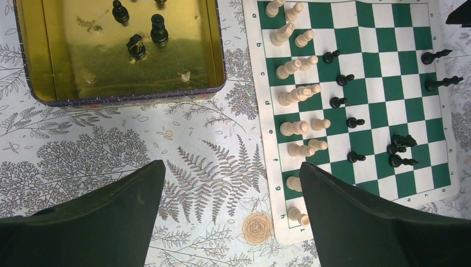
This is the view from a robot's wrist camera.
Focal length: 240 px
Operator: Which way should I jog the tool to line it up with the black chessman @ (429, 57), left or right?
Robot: right
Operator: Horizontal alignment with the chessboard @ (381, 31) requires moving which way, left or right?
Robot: right
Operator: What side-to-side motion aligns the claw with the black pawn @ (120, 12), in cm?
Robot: 12.1 to the left
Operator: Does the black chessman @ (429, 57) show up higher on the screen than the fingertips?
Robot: yep
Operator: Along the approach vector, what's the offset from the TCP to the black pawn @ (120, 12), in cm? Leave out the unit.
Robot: 17.7
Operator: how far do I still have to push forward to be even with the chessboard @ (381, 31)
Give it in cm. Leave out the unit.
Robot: 26.6
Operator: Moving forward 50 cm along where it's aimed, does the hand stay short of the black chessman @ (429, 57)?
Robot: nope
